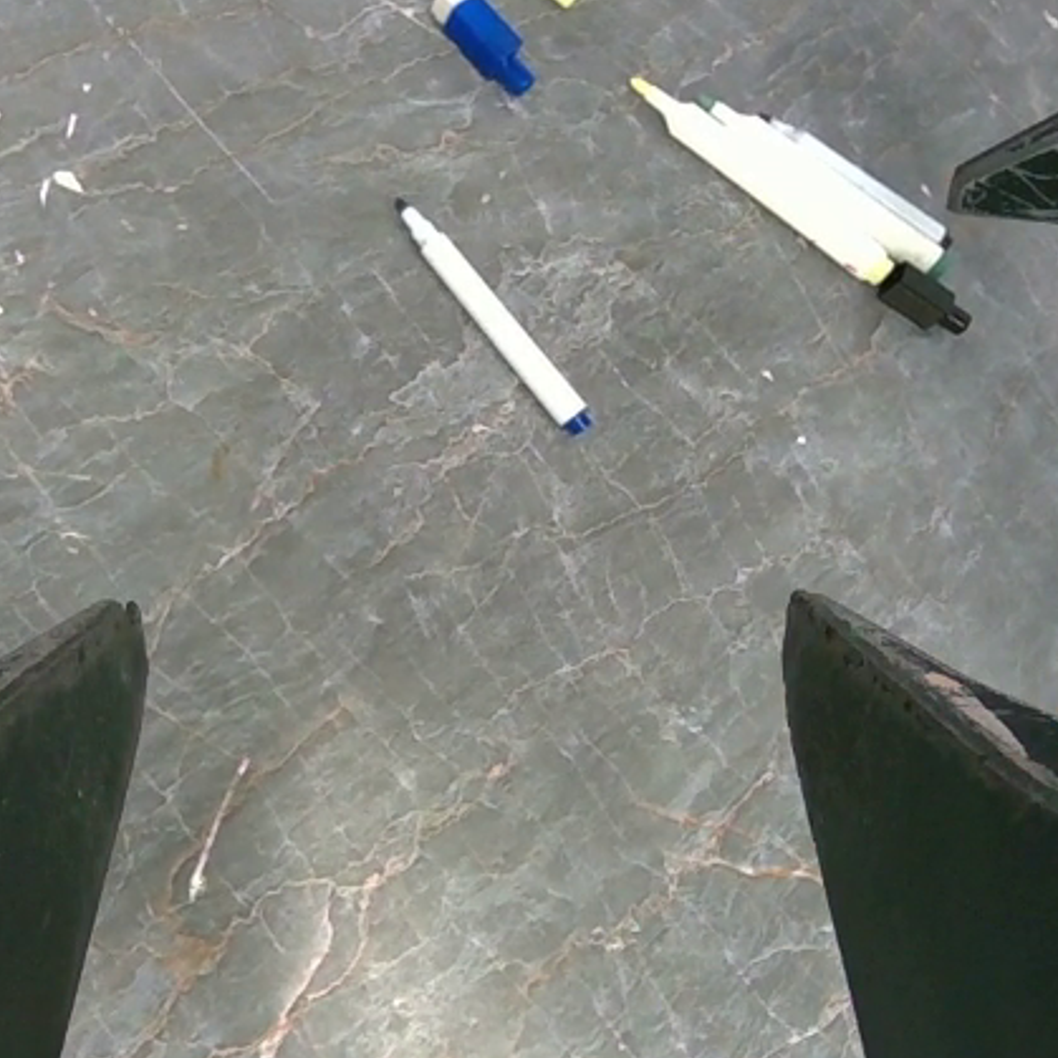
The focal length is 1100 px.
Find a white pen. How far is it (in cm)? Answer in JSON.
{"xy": [544, 382], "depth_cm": 31.9}
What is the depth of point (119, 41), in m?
0.308
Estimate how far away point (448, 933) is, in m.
0.270
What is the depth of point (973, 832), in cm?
9.2
